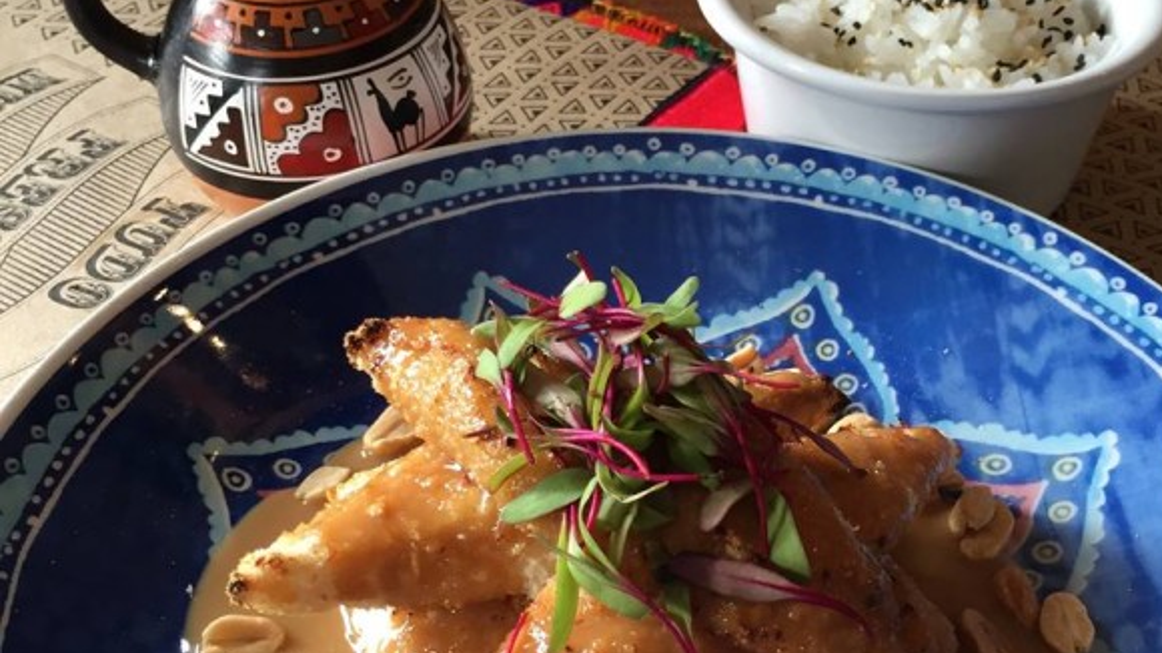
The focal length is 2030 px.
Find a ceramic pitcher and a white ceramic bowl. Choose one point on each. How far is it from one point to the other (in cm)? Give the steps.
Ceramic pitcher: pixel (277, 1), depth ≈ 44.1 cm
White ceramic bowl: pixel (940, 119), depth ≈ 44.3 cm
Offset across the image ≈ 14.7 cm
Depth offset = 44.3 − 44.1 = 0.2 cm
Straight-line distance = √(offset across the image² + depth offset²) = √(14.7² + 0.2²) = 14.7 cm
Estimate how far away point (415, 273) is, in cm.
45.0
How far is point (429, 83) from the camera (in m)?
0.461
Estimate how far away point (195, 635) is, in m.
0.391
